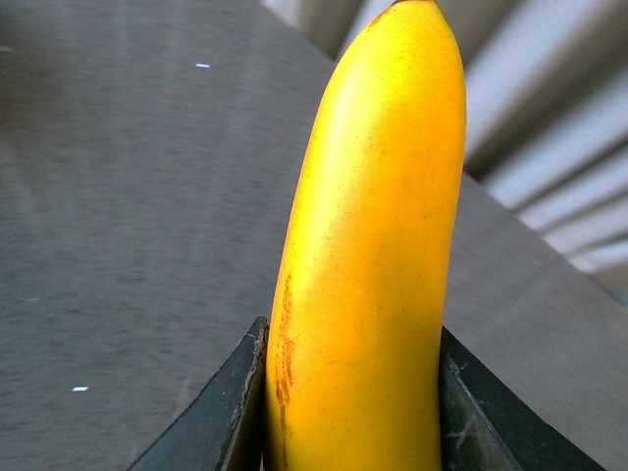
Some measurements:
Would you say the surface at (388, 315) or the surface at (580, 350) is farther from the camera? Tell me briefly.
the surface at (580, 350)
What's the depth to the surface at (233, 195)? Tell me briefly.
Looks like 31.5 centimeters.
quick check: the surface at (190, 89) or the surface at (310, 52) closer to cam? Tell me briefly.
The surface at (190, 89) is nearer.
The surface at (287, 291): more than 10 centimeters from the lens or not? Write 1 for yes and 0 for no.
0
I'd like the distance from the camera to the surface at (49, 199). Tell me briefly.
Its depth is about 26.1 centimeters.
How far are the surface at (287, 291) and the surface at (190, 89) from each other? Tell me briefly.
Close to 33.0 centimeters.
